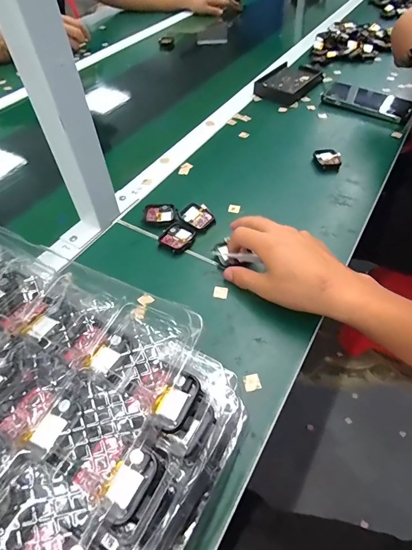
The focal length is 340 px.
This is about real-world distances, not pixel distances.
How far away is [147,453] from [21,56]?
349 mm

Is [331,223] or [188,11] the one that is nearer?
[331,223]

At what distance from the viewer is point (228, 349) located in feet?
1.16

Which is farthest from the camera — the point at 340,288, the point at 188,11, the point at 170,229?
the point at 188,11

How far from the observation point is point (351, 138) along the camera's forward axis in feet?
1.96

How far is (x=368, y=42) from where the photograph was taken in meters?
0.82

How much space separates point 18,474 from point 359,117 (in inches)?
28.18

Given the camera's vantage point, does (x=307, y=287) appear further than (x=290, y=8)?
No

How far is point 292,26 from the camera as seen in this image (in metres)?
1.88

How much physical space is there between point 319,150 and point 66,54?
15.73 inches

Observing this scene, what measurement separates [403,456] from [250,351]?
2.839 ft

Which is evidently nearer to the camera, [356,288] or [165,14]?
[356,288]

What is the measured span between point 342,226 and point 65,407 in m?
0.39

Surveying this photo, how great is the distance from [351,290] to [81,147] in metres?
0.32

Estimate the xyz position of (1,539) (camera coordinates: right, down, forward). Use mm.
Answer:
(-98, 127, 164)

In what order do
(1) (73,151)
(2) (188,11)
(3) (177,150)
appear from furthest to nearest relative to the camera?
(2) (188,11) > (3) (177,150) > (1) (73,151)

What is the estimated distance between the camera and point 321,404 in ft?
3.29

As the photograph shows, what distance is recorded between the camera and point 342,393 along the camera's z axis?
3.375 feet

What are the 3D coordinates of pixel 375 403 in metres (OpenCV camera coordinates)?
(0.499, 0.376, 1.007)

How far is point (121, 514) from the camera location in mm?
178

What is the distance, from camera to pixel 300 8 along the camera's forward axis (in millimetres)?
1809

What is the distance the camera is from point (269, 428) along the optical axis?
30.1cm

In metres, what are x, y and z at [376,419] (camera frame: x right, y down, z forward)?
(0.490, 0.415, 0.986)
